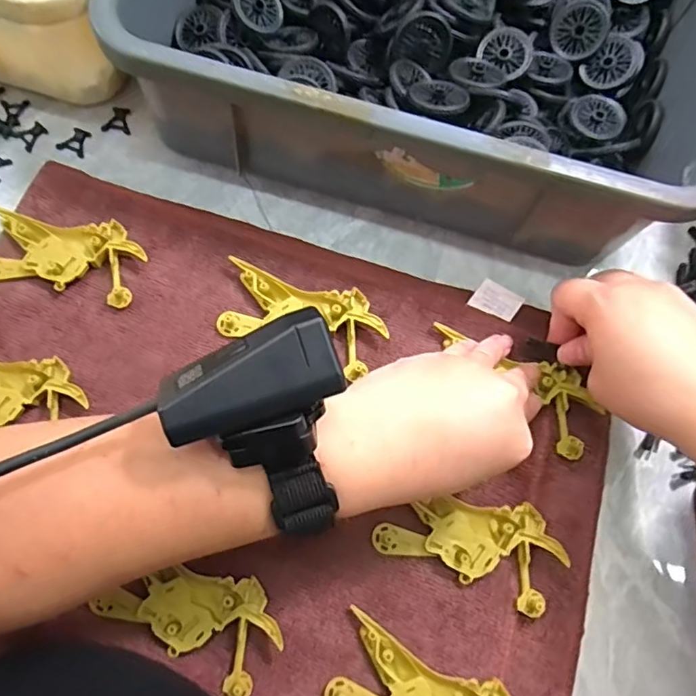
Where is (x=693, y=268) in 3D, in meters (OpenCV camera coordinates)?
(0.231, -0.052, 0.393)

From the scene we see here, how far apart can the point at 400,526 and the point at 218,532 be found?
127 millimetres

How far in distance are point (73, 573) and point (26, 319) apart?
0.615 ft

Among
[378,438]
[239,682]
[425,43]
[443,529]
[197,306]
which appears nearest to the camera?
[378,438]

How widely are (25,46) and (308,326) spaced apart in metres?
0.30

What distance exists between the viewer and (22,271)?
32.7 cm

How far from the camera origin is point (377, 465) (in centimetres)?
23.5

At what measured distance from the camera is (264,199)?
378 mm

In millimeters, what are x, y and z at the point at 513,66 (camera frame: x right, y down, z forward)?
(112, -194, 393)

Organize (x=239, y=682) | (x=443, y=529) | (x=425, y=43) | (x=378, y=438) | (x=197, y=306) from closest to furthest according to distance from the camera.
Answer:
(x=378, y=438)
(x=239, y=682)
(x=443, y=529)
(x=197, y=306)
(x=425, y=43)

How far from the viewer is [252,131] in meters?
0.34

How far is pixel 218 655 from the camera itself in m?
0.28

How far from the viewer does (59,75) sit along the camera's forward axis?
356 mm

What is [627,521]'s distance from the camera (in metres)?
0.34

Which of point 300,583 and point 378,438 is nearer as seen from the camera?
point 378,438

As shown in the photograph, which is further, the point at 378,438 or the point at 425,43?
the point at 425,43

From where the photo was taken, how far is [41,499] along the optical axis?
0.19 meters

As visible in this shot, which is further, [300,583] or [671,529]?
[671,529]

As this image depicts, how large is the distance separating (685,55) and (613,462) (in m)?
0.27

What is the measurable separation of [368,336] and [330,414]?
0.12m

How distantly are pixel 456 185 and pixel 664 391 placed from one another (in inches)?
6.28

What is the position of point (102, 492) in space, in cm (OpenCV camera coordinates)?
(-9.6, 5.6, 20.1)

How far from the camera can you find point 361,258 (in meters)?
0.37
